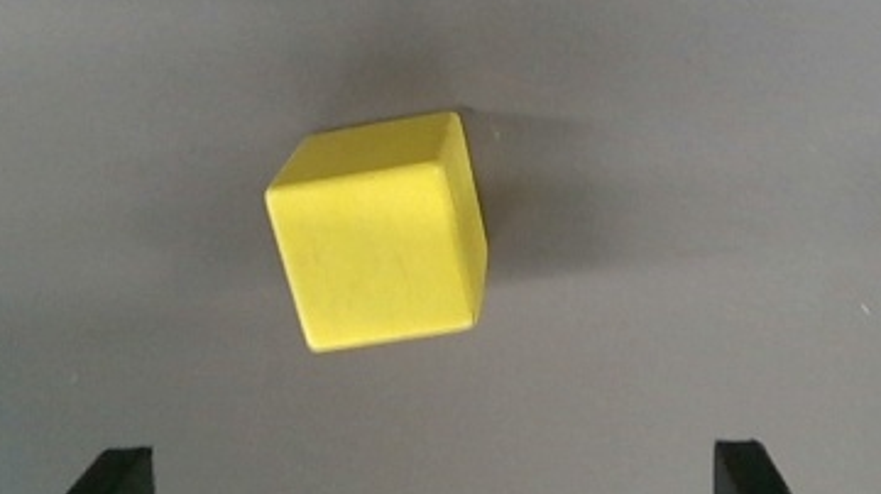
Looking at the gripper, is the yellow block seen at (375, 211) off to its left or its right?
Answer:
left
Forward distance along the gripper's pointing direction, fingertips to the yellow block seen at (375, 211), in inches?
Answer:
3.7
